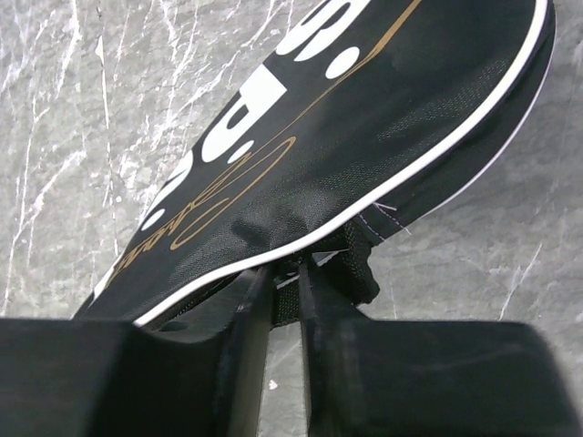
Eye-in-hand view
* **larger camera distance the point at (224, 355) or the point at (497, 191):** point at (497, 191)
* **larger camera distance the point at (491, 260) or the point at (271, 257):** point at (491, 260)
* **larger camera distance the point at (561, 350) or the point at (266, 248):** point at (561, 350)
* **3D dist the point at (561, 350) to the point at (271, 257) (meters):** 0.247
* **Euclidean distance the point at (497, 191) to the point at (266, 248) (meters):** 0.209
